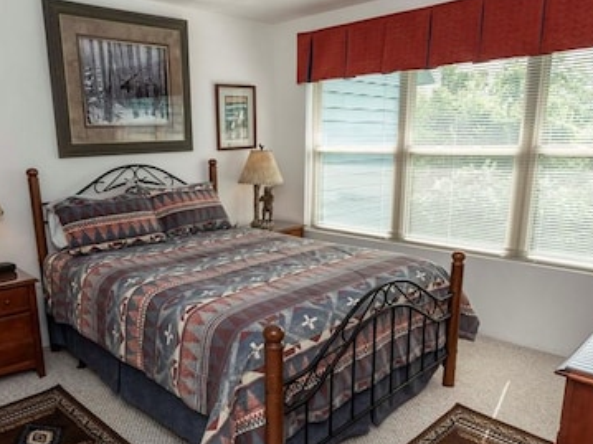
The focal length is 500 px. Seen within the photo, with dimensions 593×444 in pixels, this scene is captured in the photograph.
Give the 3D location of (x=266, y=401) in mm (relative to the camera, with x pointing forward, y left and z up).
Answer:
(1736, 110, -642)

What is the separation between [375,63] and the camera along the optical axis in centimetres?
390

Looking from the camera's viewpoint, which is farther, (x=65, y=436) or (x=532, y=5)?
(x=532, y=5)

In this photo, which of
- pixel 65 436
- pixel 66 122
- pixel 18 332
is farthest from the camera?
pixel 66 122

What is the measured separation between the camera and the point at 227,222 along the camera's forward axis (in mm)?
3835

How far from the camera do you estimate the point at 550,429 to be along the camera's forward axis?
2.53 meters

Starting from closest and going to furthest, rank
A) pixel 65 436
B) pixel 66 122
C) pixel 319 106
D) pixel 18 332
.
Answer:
pixel 65 436
pixel 18 332
pixel 66 122
pixel 319 106

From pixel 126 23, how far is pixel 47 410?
8.61ft

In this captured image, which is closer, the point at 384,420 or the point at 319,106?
the point at 384,420

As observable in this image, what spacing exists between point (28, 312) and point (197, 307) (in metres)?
1.32

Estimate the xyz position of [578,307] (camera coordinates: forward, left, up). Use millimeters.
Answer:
(3255, -1727, -543)

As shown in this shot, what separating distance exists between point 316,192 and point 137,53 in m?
1.93

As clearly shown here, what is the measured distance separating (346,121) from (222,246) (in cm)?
176

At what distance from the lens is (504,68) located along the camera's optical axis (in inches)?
137

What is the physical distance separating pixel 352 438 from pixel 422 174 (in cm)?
221

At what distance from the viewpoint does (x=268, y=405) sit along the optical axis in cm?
173

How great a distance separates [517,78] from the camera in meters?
3.44

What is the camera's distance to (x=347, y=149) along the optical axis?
173 inches

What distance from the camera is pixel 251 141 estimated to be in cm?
464

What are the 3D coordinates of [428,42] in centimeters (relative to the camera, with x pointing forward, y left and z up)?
(363, -88, 121)

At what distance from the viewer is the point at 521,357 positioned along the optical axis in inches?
131

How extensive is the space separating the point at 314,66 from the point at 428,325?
8.12 ft
